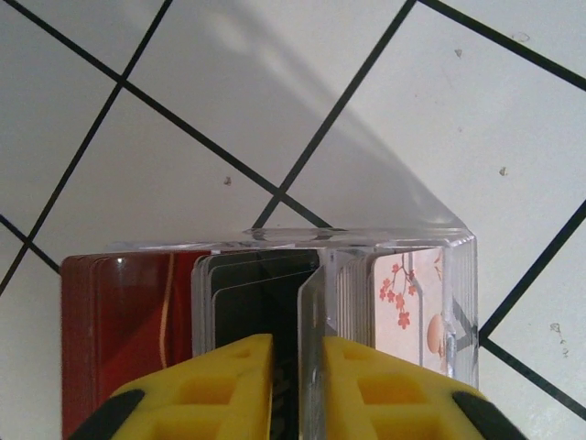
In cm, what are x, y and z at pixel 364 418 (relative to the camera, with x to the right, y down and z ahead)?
(1.2, 3.1, 5.7)

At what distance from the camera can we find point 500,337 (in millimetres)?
140

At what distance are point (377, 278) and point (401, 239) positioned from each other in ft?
0.174

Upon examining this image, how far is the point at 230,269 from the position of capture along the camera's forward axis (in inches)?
3.82

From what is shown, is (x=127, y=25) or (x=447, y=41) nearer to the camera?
(x=447, y=41)

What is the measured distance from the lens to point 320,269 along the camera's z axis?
0.327 ft

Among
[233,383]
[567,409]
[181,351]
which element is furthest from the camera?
[567,409]

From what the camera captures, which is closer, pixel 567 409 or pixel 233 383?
pixel 233 383

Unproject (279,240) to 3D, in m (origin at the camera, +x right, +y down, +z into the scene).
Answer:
(-0.005, 0.008, 0.155)

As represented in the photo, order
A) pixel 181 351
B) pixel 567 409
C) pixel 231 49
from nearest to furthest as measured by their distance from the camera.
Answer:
pixel 181 351 < pixel 567 409 < pixel 231 49

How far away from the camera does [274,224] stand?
16.0 centimetres

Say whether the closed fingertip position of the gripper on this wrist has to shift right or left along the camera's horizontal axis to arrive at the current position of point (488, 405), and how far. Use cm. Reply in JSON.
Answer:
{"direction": "right", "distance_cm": 3.2}

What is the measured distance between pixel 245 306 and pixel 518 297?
10.8cm

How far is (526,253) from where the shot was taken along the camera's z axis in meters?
0.138

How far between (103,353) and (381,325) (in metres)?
0.073

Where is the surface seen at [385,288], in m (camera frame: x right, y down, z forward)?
(0.026, 0.018, 0.101)

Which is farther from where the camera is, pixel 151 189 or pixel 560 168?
pixel 151 189

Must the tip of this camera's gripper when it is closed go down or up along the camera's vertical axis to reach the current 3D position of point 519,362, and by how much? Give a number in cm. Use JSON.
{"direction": "down", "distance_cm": 2.0}

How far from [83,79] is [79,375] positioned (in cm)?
15.3

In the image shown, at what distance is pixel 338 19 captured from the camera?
0.154 meters

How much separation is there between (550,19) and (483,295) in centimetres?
10.8

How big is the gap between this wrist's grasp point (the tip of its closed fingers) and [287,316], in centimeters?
1.1

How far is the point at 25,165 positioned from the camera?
0.630 feet

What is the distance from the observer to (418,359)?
4.38 inches

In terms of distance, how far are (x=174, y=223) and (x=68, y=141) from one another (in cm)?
7.5

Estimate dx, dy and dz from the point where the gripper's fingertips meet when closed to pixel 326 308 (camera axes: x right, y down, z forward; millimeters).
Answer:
(8, -10, 7)

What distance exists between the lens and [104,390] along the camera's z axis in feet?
0.300
